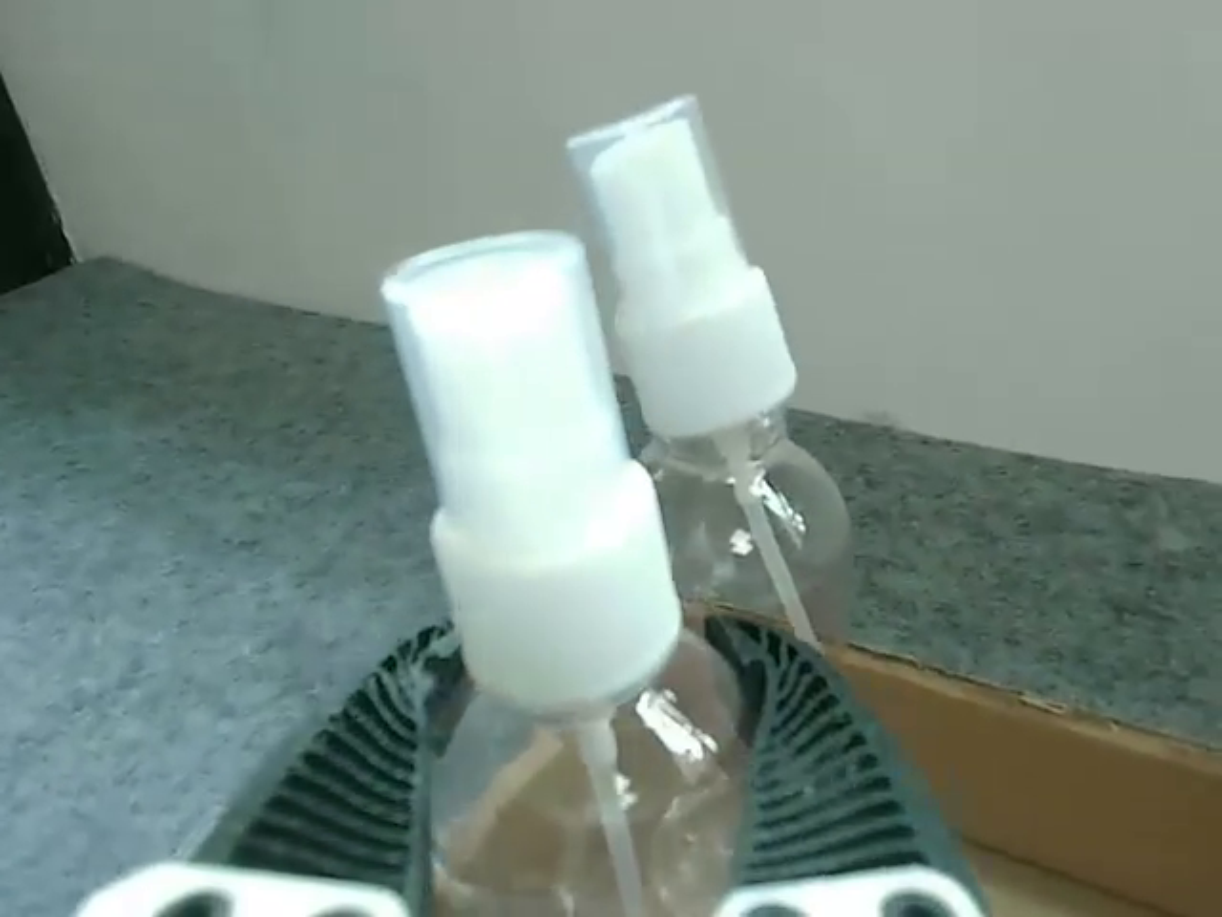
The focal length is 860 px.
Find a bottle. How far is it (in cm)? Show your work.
Pixel: (753, 511)
Endpoints: (640, 402), (790, 360)
Span in the image = √((790 - 640)² + (402 - 360)²) = 156 px
True span ≈ 2.1 cm
Distance from the camera = focal length · true span / span in the image = 860 · 2.1 / 156 = 11.6 cm
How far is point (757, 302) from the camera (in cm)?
11.0
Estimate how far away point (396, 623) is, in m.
0.248
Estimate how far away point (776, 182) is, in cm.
29.6
